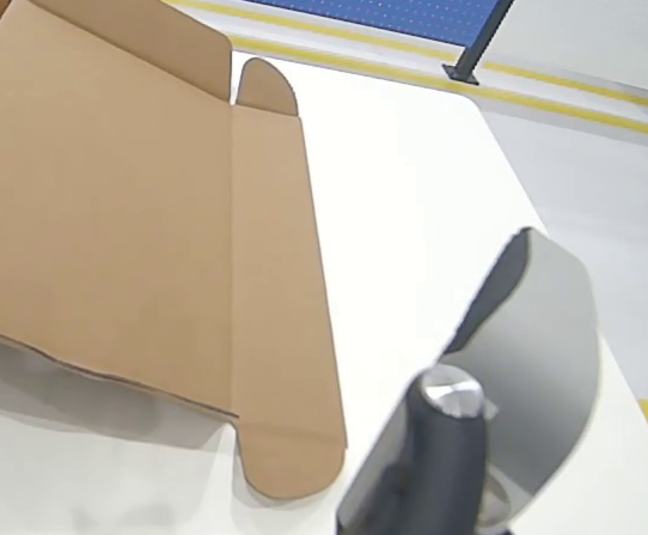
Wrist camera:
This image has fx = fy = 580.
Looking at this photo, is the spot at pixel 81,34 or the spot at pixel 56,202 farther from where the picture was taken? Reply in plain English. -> The spot at pixel 81,34 is further.
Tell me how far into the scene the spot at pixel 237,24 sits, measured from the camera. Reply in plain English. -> Roughly 2338 millimeters.
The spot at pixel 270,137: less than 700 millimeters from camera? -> Yes
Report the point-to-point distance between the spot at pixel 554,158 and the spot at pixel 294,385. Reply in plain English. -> The distance is about 2264 millimeters.
